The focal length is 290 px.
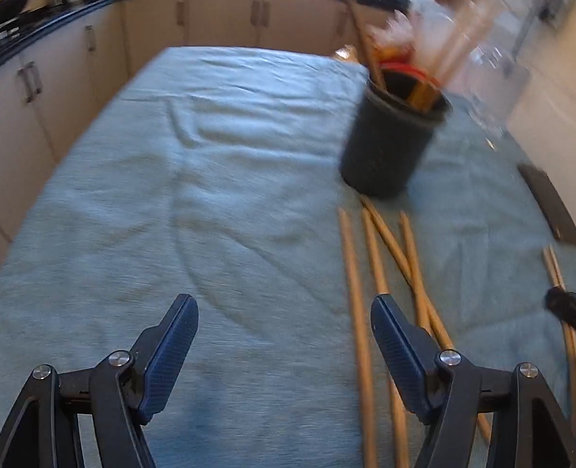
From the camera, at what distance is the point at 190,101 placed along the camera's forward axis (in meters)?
0.323

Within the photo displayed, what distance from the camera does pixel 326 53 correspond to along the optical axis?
1251 millimetres

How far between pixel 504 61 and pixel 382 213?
1.347 feet

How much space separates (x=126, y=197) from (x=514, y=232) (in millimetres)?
405

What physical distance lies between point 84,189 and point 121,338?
14.8 centimetres

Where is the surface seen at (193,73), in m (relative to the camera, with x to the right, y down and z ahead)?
(-0.142, -0.240, 0.377)

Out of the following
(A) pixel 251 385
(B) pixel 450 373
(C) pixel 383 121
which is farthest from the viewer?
(C) pixel 383 121

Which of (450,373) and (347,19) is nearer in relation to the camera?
(450,373)

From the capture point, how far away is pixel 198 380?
150 millimetres

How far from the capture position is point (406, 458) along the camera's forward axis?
0.414 ft

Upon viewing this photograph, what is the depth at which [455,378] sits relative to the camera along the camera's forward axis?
6.3cm

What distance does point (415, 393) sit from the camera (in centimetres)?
6.9

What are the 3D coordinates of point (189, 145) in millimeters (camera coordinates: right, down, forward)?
(-98, -88, 271)

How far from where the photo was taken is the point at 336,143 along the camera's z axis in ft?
1.009

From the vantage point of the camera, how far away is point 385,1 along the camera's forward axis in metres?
1.030

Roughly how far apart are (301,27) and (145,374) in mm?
1490

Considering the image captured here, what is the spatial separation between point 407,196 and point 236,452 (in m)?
0.259

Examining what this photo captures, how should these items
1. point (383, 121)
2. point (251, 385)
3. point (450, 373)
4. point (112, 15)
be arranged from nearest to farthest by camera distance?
1. point (450, 373)
2. point (251, 385)
3. point (383, 121)
4. point (112, 15)

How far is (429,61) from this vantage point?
92.1cm

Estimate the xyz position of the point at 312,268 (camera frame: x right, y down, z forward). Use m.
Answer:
(0.017, 0.025, 0.208)

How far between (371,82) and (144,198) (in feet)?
0.668

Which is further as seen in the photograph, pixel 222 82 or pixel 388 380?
pixel 222 82

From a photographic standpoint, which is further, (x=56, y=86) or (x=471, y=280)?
(x=56, y=86)
